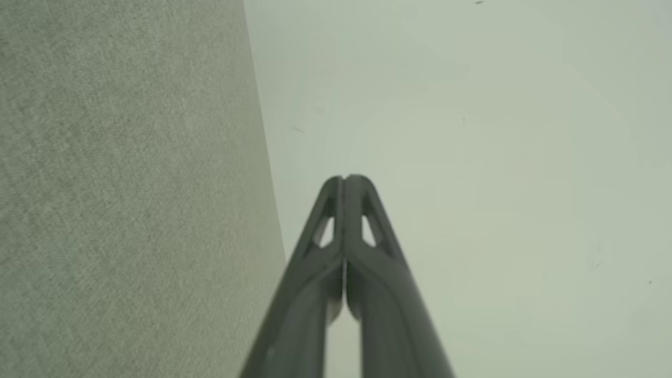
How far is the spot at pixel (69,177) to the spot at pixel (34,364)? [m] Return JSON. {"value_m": 0.080}
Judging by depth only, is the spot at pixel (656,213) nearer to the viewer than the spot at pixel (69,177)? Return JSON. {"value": false}
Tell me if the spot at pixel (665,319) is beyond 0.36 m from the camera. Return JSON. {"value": true}
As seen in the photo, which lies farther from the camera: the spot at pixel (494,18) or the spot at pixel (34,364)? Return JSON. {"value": "spot at pixel (494,18)"}
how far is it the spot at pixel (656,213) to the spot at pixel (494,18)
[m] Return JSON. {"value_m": 0.357}
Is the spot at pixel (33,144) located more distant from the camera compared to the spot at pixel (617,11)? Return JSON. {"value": false}
